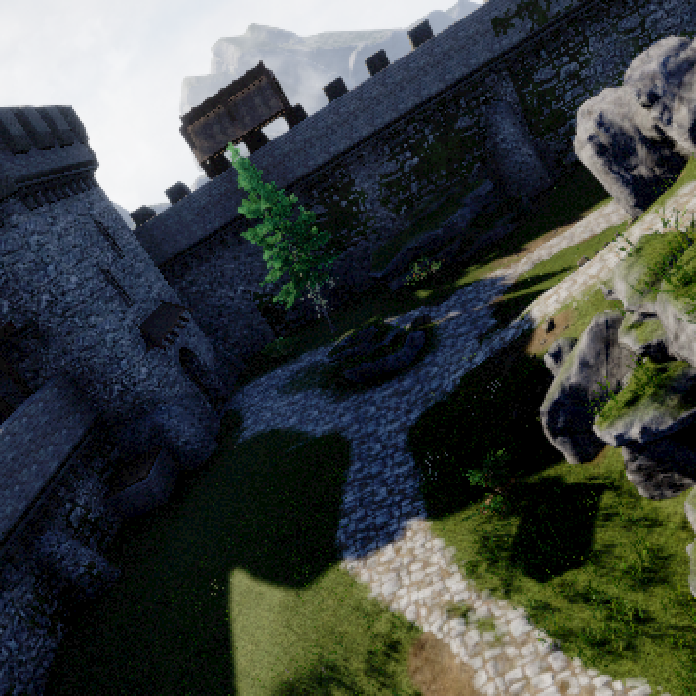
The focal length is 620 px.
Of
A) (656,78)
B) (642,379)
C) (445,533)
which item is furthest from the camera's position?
(656,78)

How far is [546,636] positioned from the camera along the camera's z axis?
11.2 meters

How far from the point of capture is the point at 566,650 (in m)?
10.7

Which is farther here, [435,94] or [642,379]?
[435,94]

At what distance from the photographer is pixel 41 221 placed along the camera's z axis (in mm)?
28095

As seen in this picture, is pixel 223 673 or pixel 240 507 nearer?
pixel 223 673

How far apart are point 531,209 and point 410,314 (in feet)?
35.5

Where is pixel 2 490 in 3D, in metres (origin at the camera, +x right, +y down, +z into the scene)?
(-12.44, 5.20, 21.83)

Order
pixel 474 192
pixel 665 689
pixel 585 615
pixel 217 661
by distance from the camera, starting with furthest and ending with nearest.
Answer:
pixel 474 192 > pixel 217 661 > pixel 585 615 > pixel 665 689

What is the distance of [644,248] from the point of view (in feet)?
45.4

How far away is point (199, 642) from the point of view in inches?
698

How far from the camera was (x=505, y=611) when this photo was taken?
40.2 ft

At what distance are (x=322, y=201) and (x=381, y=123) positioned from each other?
562 cm

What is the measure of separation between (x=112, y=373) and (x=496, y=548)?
2139 centimetres

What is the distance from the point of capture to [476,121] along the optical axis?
39.4 m

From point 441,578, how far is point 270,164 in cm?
3090

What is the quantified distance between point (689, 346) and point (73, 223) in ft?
92.2

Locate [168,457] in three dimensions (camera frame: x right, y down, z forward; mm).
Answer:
(-8714, 5424, 29717)

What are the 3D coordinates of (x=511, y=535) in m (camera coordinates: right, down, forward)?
(3.82, 4.42, 14.10)

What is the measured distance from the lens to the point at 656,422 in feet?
37.7

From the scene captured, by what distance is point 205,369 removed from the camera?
119 feet

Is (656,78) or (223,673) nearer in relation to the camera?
(223,673)

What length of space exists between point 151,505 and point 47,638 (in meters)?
7.75
